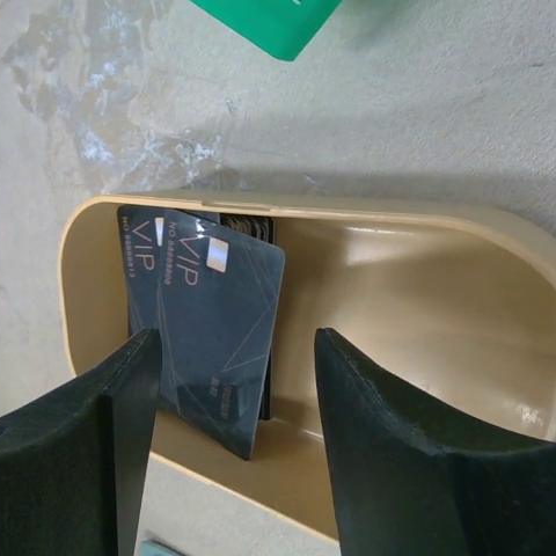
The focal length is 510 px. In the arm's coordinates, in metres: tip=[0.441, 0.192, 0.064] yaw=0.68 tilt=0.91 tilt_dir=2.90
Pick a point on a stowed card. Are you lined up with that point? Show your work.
Stowed card: pixel (220, 265)
Spot straight below the gripper: (278, 320)
Gap right in the picture ≈ -0.023 m
Gap up in the picture ≈ 0.016 m
Picture right, in the arm's axes = (cos(yaw), sin(yaw)) = (cos(0.68), sin(0.68)) = (0.778, 0.629)
Picture up, in the arm's axes = (-sin(yaw), cos(yaw)) = (-0.629, 0.778)
Move = gap right · picture right + gap up · picture up = -0.023 · (0.778, 0.629) + 0.016 · (-0.629, 0.778) = (-0.028, -0.002) m
New position = tip + move = (0.441, 0.192) + (-0.028, -0.002) = (0.413, 0.190) m
Length of the move = √((-0.028)² + (-0.002)²) = 0.028 m
Lined up (within 0.02 m)? 0.028 ≥ 0.02, so no
